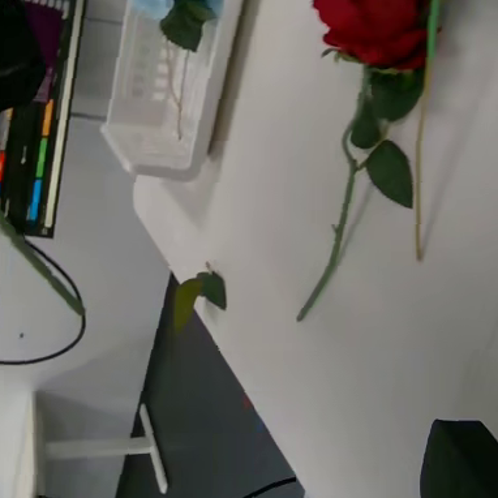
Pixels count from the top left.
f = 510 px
- Looking at the picture, what's the actual width of the green leaf at x=386, y=166? Use millimeters. Digits only.
= 29
- How far away from the viewer does the green leaf at x=386, y=166 sit? Use millimeters. Digits only.
= 385
- Compute the depth of the red flower at x=381, y=18 in camera coordinates. Use millimeters. Digits only.
= 338
